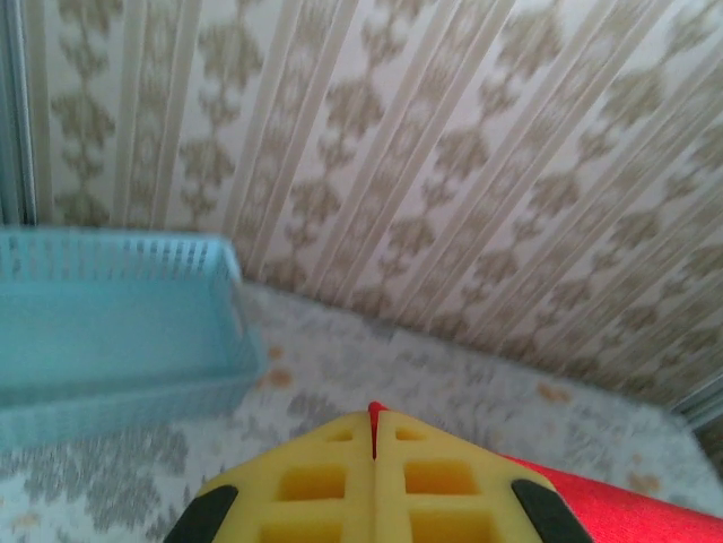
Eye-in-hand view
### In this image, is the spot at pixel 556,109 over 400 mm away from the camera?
Yes

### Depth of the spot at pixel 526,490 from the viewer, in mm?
61 mm from the camera.

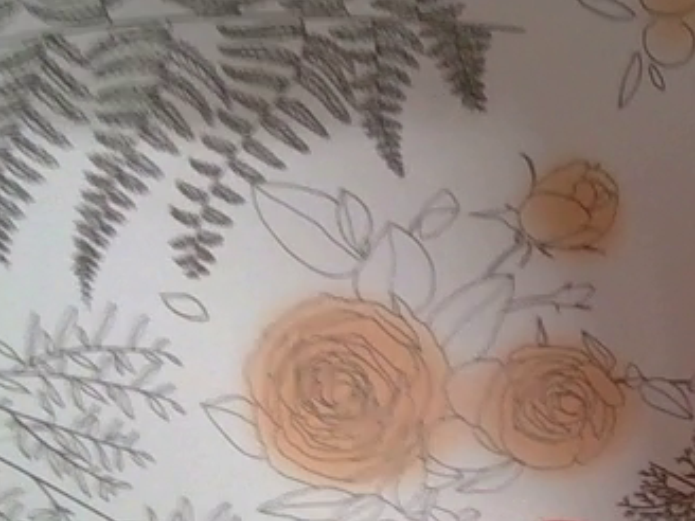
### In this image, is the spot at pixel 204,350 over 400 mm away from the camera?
No

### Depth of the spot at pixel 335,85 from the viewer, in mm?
156 mm from the camera.

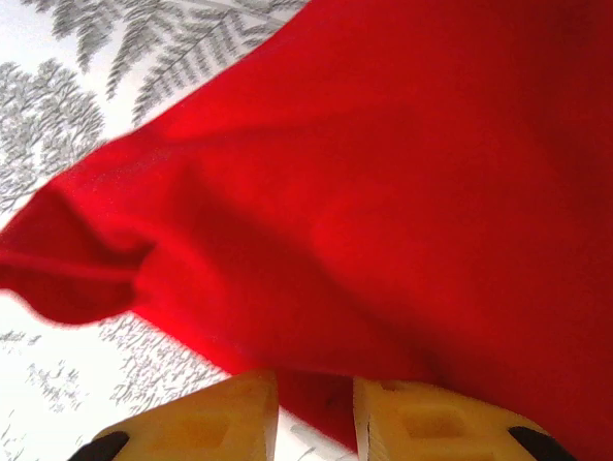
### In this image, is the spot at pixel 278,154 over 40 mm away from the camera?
Yes

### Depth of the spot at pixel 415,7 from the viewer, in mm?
94 mm from the camera.

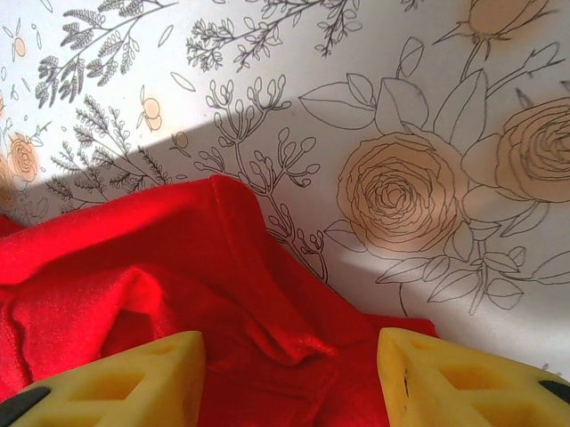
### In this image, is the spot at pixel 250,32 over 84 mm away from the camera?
Yes

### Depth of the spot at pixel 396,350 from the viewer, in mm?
80 mm from the camera.

